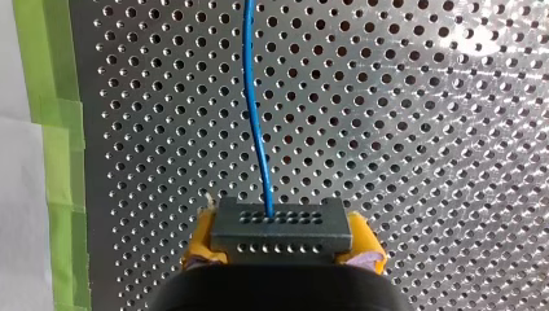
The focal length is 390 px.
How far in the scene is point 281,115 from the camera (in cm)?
35.2

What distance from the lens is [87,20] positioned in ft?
1.102

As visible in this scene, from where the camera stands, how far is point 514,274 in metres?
0.389

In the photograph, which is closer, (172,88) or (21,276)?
(172,88)

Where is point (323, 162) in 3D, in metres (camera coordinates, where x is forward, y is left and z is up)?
(0.364, -0.044, 0.004)

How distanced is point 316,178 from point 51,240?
288mm

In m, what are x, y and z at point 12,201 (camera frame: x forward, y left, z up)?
(0.405, 0.273, -0.036)

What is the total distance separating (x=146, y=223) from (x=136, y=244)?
1.03 inches

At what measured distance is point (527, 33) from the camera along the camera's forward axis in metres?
0.315

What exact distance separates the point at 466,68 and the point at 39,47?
14.59 inches

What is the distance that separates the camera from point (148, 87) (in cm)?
35.1

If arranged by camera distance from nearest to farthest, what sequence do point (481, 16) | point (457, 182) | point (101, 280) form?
1. point (481, 16)
2. point (457, 182)
3. point (101, 280)

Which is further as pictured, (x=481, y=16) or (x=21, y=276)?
(x=21, y=276)

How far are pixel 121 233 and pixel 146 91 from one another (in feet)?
0.504

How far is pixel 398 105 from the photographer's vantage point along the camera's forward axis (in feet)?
1.121

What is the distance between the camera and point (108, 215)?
39.9cm

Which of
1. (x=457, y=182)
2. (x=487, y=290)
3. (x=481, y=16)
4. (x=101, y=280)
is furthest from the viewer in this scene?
(x=101, y=280)

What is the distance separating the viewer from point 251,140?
0.360 metres

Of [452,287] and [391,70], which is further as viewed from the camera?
[452,287]

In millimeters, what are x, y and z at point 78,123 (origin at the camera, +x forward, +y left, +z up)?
(368, 186, 40)

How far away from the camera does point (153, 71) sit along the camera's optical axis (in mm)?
347

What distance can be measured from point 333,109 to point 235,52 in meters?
0.099

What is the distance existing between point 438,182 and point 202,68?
0.784ft
